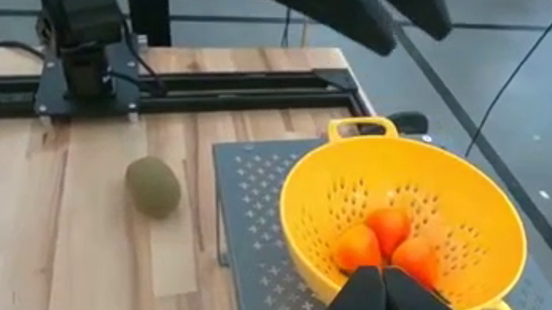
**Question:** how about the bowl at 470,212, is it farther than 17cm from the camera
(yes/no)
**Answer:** yes

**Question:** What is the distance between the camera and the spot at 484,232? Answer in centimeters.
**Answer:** Roughly 33.3cm from the viewpoint.

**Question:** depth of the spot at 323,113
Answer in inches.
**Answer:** Somewhere near 30.9in.

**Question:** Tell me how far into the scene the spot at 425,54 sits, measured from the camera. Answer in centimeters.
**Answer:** It's roughly 285.8cm from the lens.

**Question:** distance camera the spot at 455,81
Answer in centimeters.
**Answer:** About 267.2cm from the camera.

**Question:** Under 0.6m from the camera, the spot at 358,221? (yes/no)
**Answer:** yes

